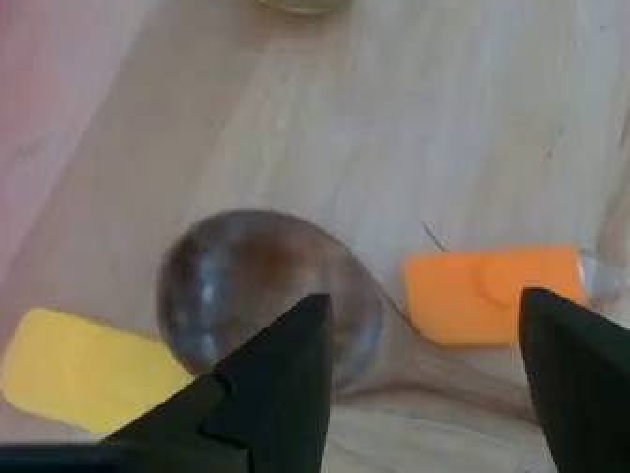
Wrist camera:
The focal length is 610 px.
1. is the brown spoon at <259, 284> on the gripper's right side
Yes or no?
No.
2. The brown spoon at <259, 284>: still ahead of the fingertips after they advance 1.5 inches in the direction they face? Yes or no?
Yes.
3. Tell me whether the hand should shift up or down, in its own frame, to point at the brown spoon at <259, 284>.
Down.
